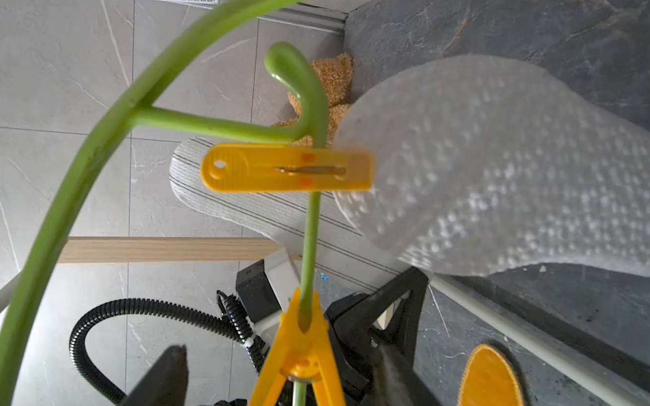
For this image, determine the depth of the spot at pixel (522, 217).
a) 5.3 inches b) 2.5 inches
a
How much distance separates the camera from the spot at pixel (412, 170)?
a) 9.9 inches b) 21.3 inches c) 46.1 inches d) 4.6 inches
d
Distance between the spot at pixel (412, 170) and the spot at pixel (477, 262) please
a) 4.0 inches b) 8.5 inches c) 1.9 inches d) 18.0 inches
c
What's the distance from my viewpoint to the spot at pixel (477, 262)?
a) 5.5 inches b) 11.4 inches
a
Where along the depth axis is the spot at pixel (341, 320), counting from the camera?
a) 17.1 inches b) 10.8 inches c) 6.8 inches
b
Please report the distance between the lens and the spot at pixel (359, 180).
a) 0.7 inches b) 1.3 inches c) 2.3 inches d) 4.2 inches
d
